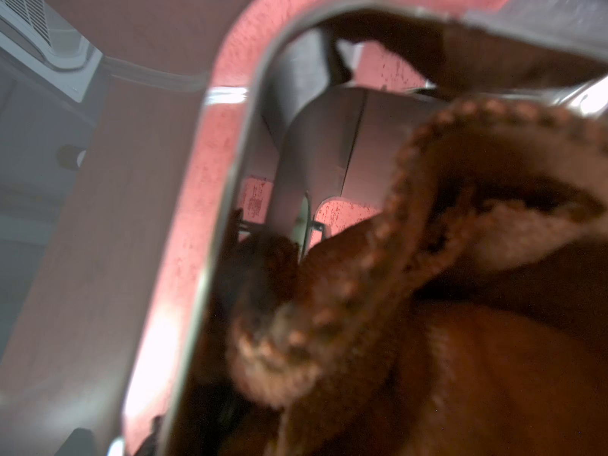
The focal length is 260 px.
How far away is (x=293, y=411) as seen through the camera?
57mm

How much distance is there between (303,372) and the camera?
0.05 m

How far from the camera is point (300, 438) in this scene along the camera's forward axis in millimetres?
56

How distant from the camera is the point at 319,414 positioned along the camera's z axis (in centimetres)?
5.8
